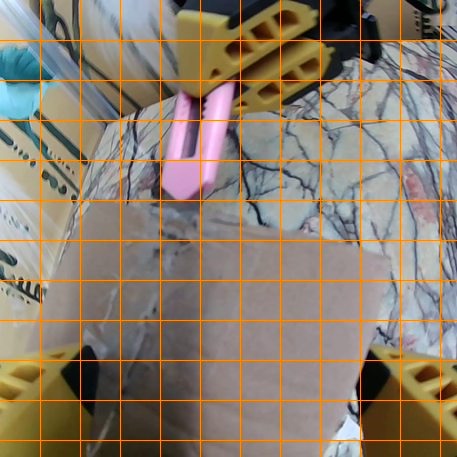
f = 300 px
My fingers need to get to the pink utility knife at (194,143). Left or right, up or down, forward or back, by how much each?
Left by 0.2 in, then up by 2.2 in, then forward by 2.4 in.
